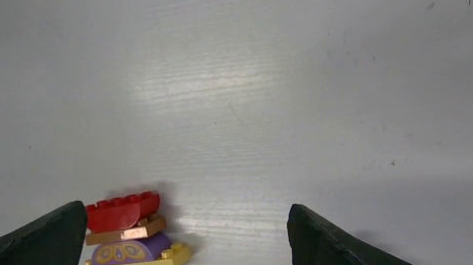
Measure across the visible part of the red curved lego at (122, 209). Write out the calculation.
True span ~ 2.5 cm
Edges: (120, 197), (127, 228)
Span in the image = sqrt((127 - 120)**2 + (228 - 197)**2) = 32 px
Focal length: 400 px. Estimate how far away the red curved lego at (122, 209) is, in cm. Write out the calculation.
Depth = focal length * true span / span in the image = 400 * 2.5 / 32 = 31.2 cm
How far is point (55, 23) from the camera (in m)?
0.346
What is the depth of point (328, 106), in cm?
26.6
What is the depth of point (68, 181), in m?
0.366
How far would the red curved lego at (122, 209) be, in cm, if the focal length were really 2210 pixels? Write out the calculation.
Depth = focal length * true span / span in the image = 2210 * 2.5 / 32 = 172.7 cm
